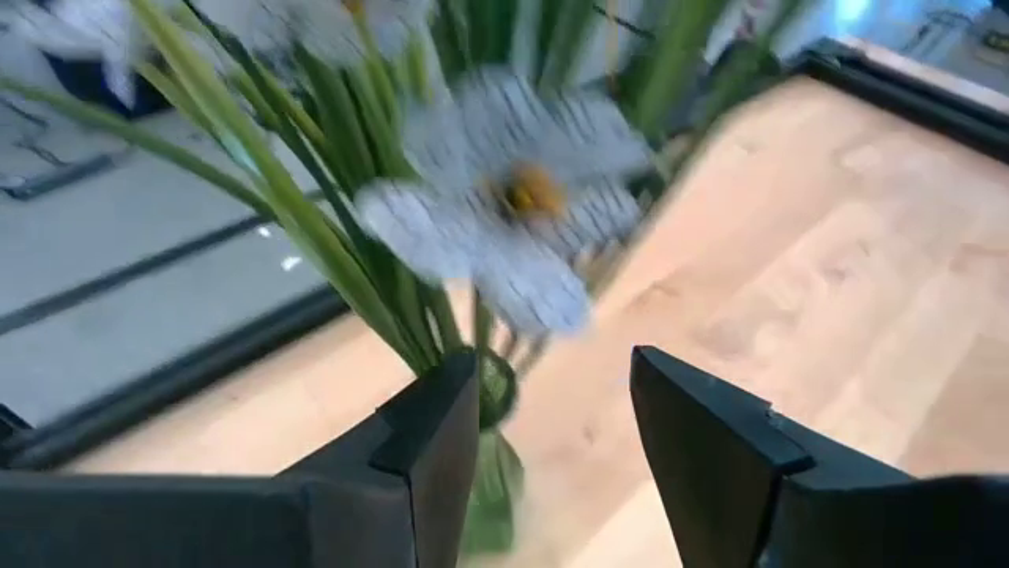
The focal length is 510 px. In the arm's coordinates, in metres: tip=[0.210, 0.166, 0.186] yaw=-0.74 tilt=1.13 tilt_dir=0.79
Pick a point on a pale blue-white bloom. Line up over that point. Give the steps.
Pale blue-white bloom: at (505, 199)
Spot straight below the gripper: (555, 378)
Offset right in the image ≈ -0.015 m
Offset up in the image ≈ -0.001 m
Image right, in the arm's axes = (cos(yaw), sin(yaw)) = (cos(-0.74), sin(-0.74)) = (0.738, -0.674)
Image up, in the arm's axes = (-sin(yaw), cos(yaw)) = (0.674, 0.738)
Move = offset right · image right + offset up · image up = -0.015 · (0.738, -0.674) + (-0.001) · (0.674, 0.738) = (-0.012, 0.009) m
Target = tip + move = (0.210, 0.166) + (-0.012, 0.009) = (0.198, 0.175) m
Length of the move = √((-0.012)² + 0.009²) = 0.015 m
Already lined up (within 0.02 m)? 0.015 < 0.02, so yes
